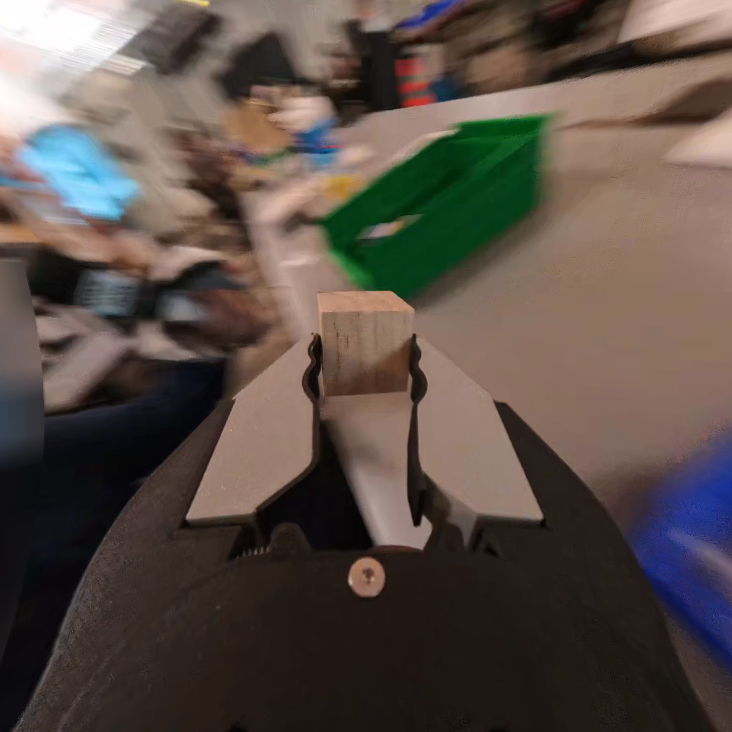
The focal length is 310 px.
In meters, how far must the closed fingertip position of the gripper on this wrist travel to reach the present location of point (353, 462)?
0.194

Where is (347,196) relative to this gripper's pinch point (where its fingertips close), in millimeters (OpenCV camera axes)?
(-50, -434, 661)

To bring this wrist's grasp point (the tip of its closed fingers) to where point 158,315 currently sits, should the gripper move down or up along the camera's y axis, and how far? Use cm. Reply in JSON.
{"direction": "up", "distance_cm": 3.3}

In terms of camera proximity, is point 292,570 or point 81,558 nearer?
point 292,570

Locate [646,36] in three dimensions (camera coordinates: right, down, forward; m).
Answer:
(0.289, -0.340, 0.317)

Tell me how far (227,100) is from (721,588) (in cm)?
631.4

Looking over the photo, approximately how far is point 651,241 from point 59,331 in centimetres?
104.4

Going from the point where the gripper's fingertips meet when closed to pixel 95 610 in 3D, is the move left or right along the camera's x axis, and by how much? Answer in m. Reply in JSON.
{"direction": "left", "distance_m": 0.043}

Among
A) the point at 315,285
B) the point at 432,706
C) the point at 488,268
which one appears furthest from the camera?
the point at 315,285

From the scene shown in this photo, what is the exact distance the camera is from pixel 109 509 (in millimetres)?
335

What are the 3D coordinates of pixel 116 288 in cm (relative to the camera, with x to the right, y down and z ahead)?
(-24.1, -7.5, 29.6)

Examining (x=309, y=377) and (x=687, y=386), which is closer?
(x=309, y=377)

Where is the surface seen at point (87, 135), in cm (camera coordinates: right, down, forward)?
(-393.6, -325.8, 433.5)

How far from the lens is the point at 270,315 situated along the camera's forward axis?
2.510 m

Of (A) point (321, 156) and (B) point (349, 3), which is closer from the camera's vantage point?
(A) point (321, 156)

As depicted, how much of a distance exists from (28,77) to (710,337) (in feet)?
21.183

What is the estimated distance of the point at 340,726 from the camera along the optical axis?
3.6 centimetres

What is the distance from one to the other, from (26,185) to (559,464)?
511.5 cm

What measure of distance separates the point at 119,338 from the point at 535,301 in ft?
2.898

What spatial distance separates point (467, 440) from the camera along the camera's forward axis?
80mm

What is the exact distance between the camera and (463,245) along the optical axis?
42.0 cm

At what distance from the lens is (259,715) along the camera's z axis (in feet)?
0.122

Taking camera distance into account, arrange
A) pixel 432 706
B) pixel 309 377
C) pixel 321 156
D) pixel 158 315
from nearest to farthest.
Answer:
pixel 432 706 → pixel 309 377 → pixel 158 315 → pixel 321 156

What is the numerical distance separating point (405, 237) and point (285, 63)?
17.419 feet

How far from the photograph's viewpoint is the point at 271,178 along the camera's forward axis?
5.755 feet

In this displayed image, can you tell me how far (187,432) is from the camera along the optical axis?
42.1cm

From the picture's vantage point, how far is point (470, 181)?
1.186ft
